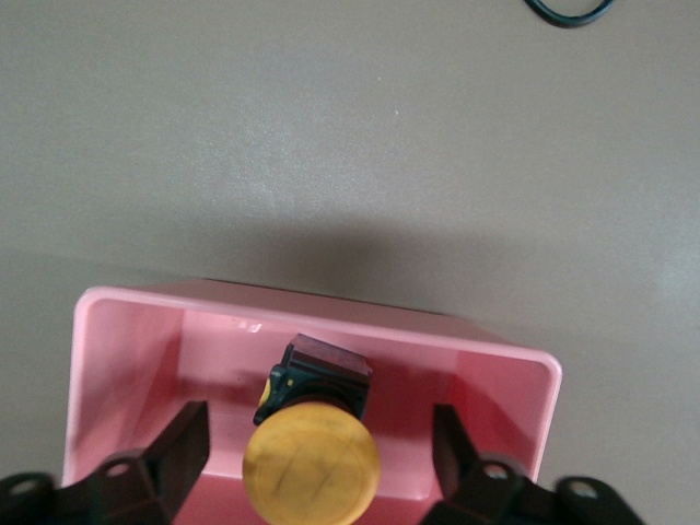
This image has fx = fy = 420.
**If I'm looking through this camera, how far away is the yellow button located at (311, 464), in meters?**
about 0.115 meters

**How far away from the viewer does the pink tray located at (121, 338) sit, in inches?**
about 5.4 inches

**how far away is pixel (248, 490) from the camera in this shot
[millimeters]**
about 116 millimeters

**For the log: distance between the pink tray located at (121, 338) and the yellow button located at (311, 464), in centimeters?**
about 7.4 centimeters

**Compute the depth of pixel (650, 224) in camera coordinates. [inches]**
about 7.8 inches

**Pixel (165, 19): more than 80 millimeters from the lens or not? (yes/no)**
yes

